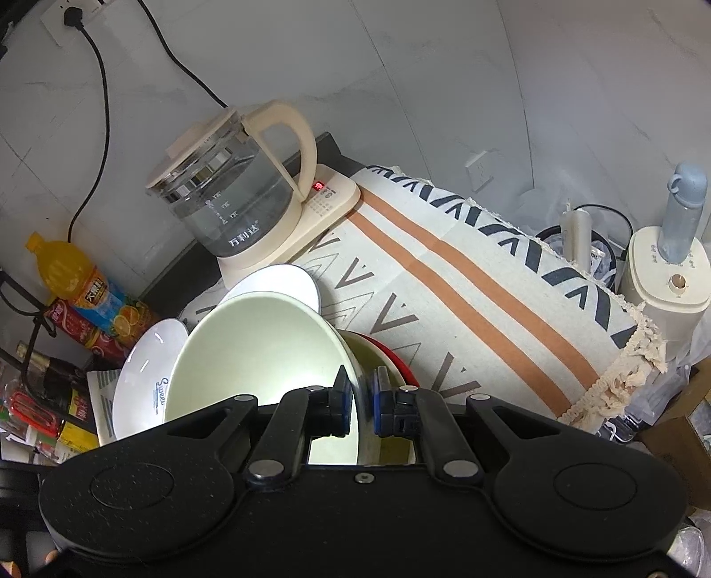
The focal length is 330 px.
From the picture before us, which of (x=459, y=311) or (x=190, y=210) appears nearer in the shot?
(x=459, y=311)

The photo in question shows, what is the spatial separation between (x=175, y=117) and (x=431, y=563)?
0.55 m

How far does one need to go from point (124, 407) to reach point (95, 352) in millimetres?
135

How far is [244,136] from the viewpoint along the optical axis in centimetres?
34.0

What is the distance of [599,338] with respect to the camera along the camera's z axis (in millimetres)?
215

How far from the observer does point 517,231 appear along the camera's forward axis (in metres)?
0.30

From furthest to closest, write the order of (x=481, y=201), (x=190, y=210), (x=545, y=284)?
(x=481, y=201) > (x=190, y=210) > (x=545, y=284)

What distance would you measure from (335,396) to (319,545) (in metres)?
0.06

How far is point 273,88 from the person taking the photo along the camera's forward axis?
0.45 m

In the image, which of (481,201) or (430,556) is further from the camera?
(481,201)

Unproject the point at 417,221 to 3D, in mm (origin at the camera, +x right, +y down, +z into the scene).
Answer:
(61, -80, 369)

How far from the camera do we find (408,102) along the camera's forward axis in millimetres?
583

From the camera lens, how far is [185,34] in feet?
1.05

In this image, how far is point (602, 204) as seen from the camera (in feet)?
2.42

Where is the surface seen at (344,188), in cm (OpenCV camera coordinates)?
(-2.5, -13.8, 42.9)

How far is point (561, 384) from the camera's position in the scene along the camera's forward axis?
213 mm

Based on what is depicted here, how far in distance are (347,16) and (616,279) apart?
79.7cm

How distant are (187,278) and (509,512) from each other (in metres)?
0.57

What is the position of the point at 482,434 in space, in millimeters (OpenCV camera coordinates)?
(30, 36, 74)

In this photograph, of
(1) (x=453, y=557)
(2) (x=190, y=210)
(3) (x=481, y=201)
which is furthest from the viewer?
(3) (x=481, y=201)

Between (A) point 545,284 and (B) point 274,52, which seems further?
(B) point 274,52

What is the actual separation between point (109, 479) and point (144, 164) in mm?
518

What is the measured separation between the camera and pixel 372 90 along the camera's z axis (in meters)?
0.53
